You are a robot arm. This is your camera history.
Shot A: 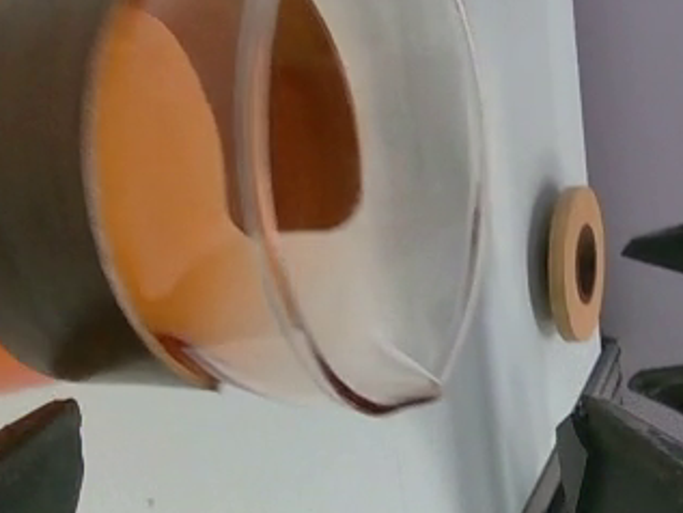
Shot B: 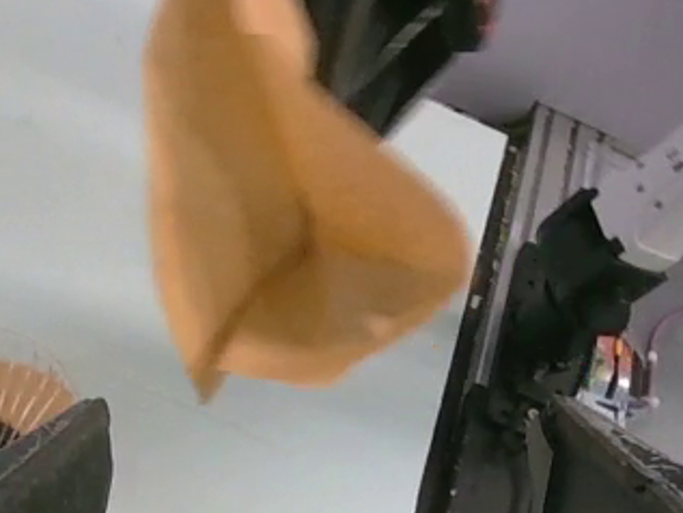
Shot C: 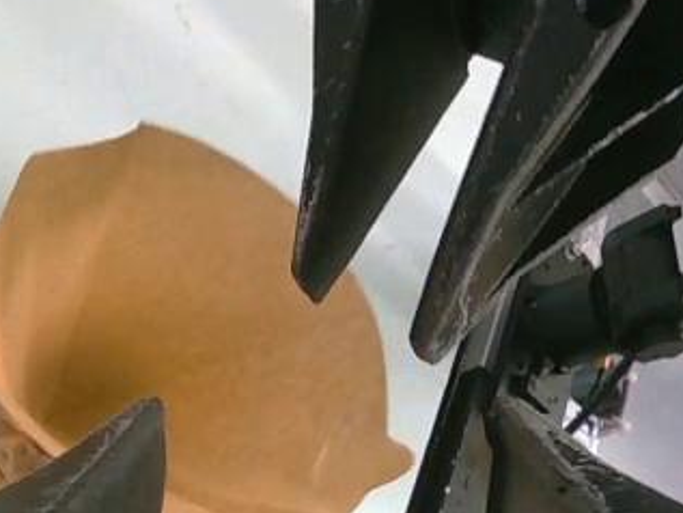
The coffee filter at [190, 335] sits 0.24 metres from the camera.
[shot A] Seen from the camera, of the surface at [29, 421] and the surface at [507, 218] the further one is the surface at [507, 218].
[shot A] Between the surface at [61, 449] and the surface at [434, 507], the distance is 0.35 metres.
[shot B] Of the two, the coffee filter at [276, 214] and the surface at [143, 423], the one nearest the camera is the coffee filter at [276, 214].
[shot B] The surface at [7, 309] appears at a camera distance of 0.58 metres.
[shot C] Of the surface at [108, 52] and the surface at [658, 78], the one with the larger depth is the surface at [108, 52].
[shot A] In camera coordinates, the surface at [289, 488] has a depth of 0.33 metres.
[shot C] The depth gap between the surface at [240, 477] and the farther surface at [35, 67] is 0.22 metres.
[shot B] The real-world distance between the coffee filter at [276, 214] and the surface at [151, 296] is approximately 0.43 metres.
